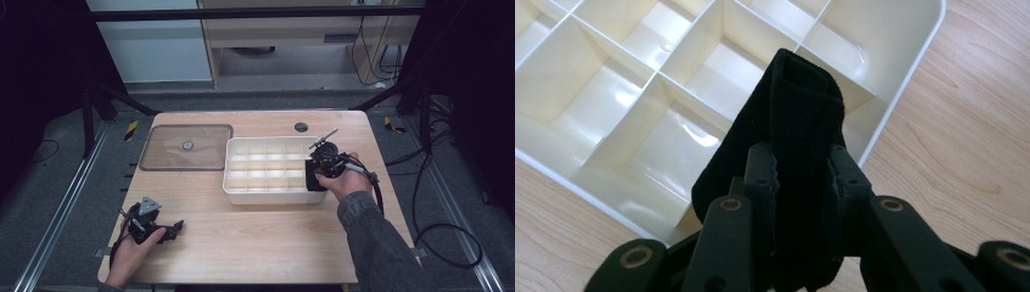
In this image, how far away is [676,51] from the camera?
6.05 inches

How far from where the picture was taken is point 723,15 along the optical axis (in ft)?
0.587

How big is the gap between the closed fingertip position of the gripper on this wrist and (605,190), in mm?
90

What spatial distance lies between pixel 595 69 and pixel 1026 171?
355 mm

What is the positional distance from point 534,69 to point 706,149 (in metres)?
0.106

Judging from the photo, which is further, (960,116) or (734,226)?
(960,116)

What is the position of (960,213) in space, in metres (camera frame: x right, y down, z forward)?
(0.153, 0.054, 0.212)

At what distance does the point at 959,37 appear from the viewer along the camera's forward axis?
239 millimetres

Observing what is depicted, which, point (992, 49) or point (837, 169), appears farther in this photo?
point (992, 49)

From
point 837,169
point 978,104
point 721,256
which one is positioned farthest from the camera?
point 978,104

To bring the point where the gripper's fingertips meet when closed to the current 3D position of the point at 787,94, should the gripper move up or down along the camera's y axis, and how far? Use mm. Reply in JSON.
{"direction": "up", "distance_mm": 25}

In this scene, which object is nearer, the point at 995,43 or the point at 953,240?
the point at 953,240

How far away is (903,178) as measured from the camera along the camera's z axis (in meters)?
0.210

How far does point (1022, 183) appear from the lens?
8.82 inches

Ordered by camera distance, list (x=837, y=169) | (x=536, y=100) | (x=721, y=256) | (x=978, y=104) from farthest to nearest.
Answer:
1. (x=978, y=104)
2. (x=536, y=100)
3. (x=837, y=169)
4. (x=721, y=256)

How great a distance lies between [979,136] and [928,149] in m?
0.051

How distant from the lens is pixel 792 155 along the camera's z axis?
0.091 m

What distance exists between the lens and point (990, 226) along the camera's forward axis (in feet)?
0.701

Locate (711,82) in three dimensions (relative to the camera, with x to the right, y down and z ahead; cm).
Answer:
(-4.5, -4.9, 19.8)

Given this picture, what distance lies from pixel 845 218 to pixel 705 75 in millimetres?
161

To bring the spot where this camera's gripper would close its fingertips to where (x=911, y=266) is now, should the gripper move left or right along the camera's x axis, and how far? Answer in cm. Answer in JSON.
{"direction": "right", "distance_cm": 1.8}

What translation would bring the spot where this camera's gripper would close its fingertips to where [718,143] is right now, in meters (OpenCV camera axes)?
(-0.048, -0.010, 0.080)

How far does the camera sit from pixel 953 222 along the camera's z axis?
0.210 metres

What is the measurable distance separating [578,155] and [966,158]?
288 mm

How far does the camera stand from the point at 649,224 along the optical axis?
0.119m

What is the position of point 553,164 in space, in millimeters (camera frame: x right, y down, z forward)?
(-94, 8, 113)

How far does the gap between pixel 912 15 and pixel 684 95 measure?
5.99 inches
